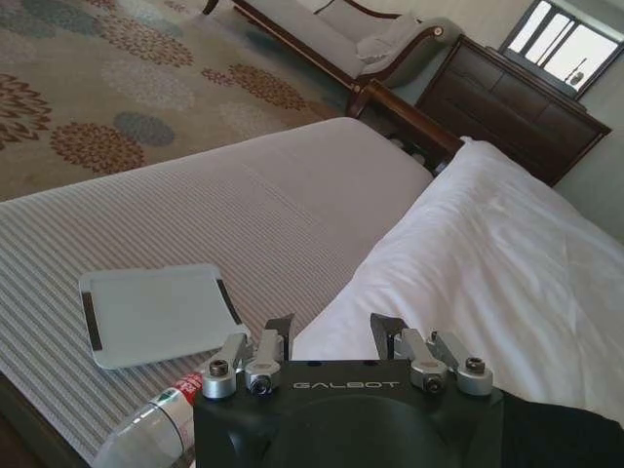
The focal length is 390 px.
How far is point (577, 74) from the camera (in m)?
2.71
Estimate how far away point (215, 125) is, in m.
1.89
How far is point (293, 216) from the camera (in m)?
0.82
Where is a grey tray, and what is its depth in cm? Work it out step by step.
Location: (156, 314)
Endpoints: (86, 325), (230, 296)
Size in the image = √((230 - 86)² + (325 - 296)²) = 147 px
Actual size ≈ 18.8 cm
Distance = focal length × actual size / size in the image = 390 × 18.8 / 147 = 49.9 cm
